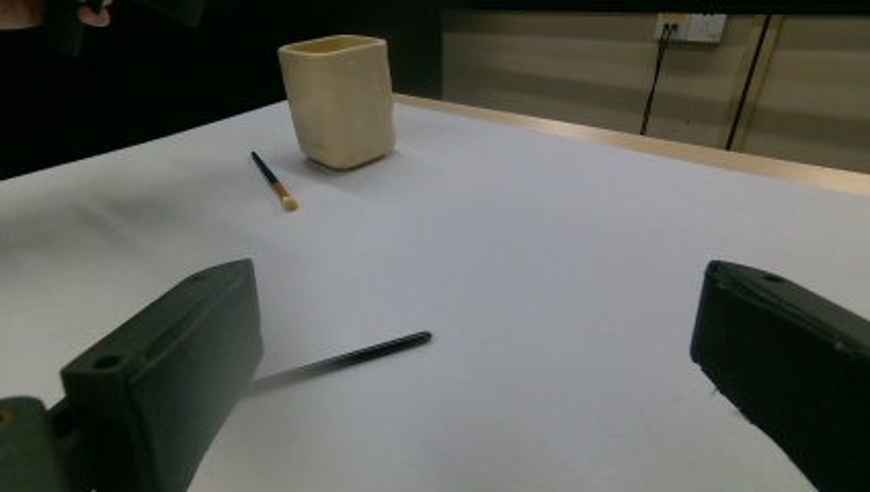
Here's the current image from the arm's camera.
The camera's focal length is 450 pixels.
i need the depth for the cup seen at column 333, row 66
I need it in mm. Reply in plain English. Close to 383 millimetres.
I'm wondering whether the cup seen at column 333, row 66 is less wide than 200 millimetres. (Y/N) Y
